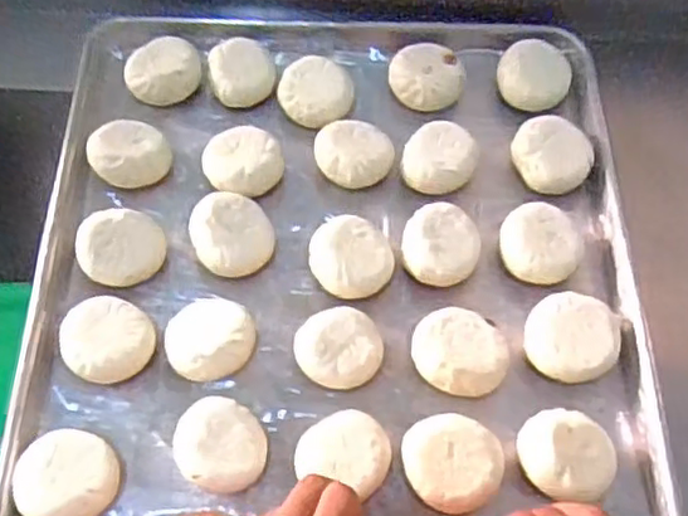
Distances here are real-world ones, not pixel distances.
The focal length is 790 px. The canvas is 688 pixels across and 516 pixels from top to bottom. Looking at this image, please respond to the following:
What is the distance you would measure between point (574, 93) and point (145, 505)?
1.440ft

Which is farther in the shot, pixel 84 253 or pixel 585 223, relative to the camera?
pixel 585 223

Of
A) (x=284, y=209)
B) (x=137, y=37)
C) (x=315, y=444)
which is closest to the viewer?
(x=315, y=444)

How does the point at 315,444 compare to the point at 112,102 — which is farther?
the point at 112,102

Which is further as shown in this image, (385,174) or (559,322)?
(385,174)

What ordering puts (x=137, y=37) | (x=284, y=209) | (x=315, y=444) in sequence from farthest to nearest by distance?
(x=137, y=37) → (x=284, y=209) → (x=315, y=444)

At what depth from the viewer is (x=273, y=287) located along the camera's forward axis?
56.3 centimetres

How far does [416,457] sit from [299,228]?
7.70 inches

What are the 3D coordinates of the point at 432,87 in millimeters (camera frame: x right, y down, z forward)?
(67, -129, 601)

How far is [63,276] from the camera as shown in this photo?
20.89 inches

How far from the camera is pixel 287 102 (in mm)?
604

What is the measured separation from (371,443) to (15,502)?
0.209 m

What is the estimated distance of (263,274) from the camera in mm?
565

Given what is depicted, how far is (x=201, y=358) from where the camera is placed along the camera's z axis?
489 mm

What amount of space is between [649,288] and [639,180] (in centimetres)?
8.4

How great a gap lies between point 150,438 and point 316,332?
0.124m

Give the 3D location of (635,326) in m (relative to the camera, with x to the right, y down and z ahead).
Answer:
(0.190, 0.045, 0.523)

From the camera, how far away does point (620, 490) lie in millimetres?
496

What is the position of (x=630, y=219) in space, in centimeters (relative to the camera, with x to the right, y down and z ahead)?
(20.0, -2.7, 55.9)

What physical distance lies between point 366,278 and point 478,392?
0.103 m

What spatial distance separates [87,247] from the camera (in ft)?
1.708

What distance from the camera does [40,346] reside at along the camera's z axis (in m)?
0.500

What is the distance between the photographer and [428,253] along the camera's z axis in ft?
1.749
